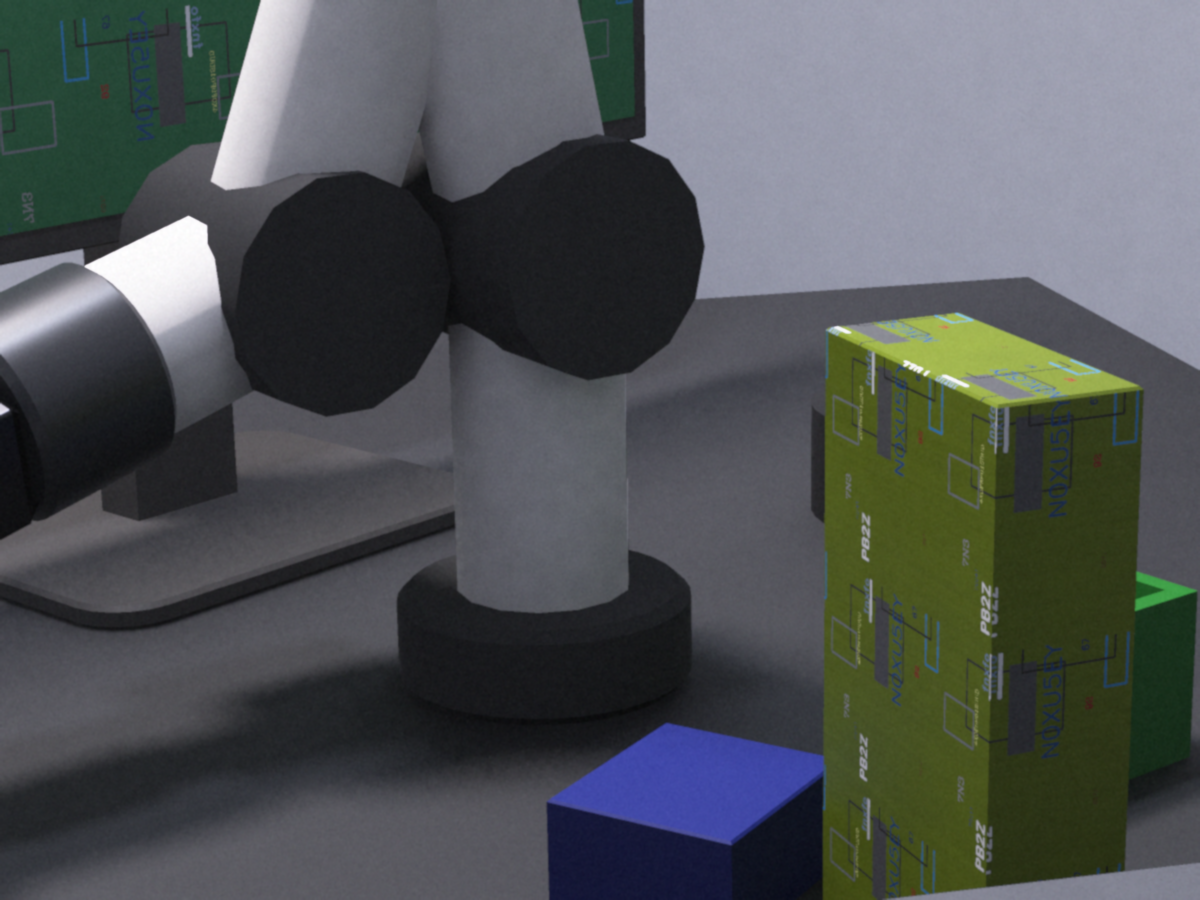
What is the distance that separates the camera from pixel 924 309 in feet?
4.972

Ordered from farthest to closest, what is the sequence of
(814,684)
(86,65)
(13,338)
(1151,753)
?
(86,65)
(814,684)
(1151,753)
(13,338)

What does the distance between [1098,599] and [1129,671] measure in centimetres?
2.3

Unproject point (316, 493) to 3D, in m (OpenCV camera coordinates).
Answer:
(-0.125, 0.019, 1.146)

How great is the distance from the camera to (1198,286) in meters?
4.234

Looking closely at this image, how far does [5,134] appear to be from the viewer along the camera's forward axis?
1016 mm

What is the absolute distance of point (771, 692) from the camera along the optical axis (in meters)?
0.933

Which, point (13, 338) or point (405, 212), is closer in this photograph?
point (13, 338)

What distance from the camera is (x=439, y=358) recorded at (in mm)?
1423

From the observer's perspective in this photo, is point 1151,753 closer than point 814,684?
Yes

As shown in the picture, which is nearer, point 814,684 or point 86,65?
point 814,684

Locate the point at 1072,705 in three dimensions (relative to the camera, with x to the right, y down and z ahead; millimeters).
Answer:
(119, 64, 658)

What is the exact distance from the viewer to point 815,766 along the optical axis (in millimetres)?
779

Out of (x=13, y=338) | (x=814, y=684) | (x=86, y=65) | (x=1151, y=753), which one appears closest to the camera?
(x=13, y=338)

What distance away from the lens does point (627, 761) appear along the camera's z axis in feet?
2.577

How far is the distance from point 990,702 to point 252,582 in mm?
461

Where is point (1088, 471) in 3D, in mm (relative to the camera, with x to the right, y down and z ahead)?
(120, 5, 642)

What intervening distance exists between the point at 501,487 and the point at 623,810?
0.184 m

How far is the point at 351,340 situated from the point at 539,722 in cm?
15.1

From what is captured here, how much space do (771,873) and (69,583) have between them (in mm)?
389

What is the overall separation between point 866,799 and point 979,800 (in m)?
0.065

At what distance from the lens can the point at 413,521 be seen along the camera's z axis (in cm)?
110.8

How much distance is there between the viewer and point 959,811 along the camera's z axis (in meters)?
0.670
